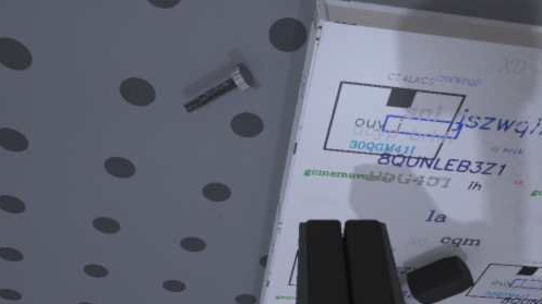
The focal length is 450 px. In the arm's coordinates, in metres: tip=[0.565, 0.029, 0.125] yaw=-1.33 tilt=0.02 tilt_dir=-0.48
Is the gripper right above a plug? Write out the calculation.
Plug: pixel (436, 281)
Going straight down, the gripper lands at: (324, 111)
Offset right in the image ≈ 0.057 m
Offset up in the image ≈ -0.091 m
Image right, in the arm's axes = (cos(yaw), sin(yaw)) = (cos(-1.33), sin(-1.33)) = (0.238, -0.971)
Image up, in the arm's axes = (-sin(yaw), cos(yaw)) = (0.971, 0.238)
Move = offset right * image right + offset up * image up = 0.057 * (0.238, -0.971) + (-0.091) * (0.971, 0.238) = (-0.075, -0.077) m
Target = tip + move = (0.565, 0.029) + (-0.075, -0.077) = (0.490, -0.048) m
Distance to move = sqrt((-0.075)^2 + (-0.077)^2) = 0.107 m
Lined up (within 0.02 m)? 0.107 >= 0.02, so no
